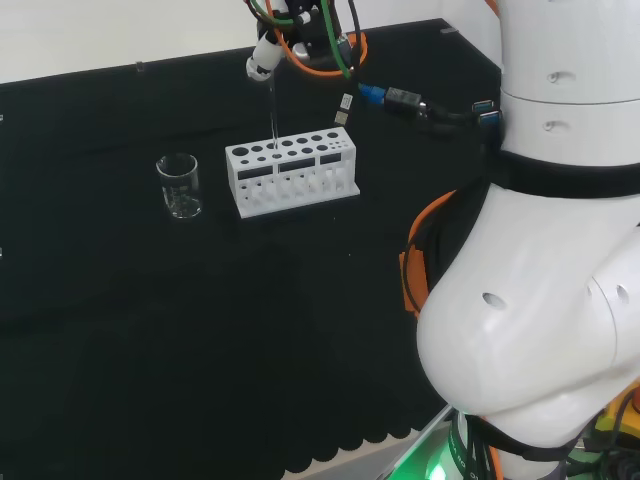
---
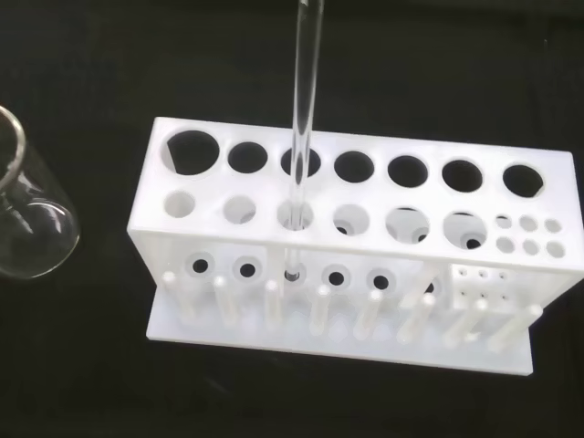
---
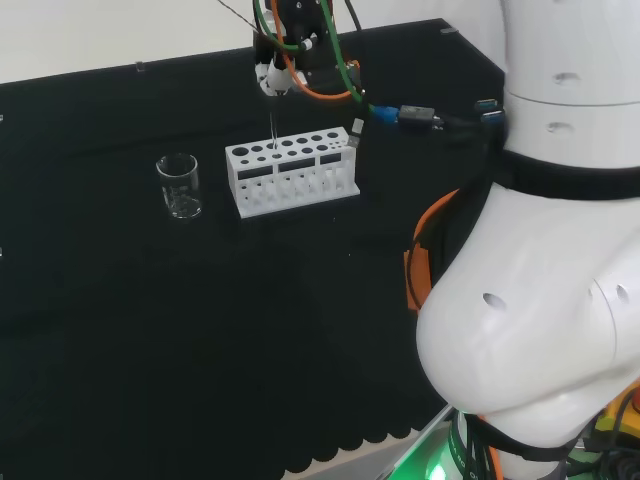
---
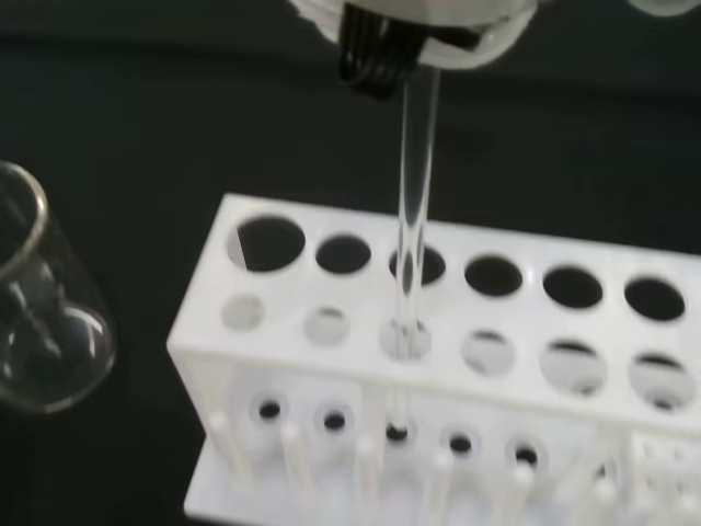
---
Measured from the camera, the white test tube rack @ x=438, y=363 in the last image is 22.7 cm away.
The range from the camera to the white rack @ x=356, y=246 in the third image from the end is 27.2 cm.
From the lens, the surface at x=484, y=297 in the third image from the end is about 34.1 cm away.
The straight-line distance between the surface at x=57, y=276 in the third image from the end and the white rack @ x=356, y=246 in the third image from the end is 19.8 cm.
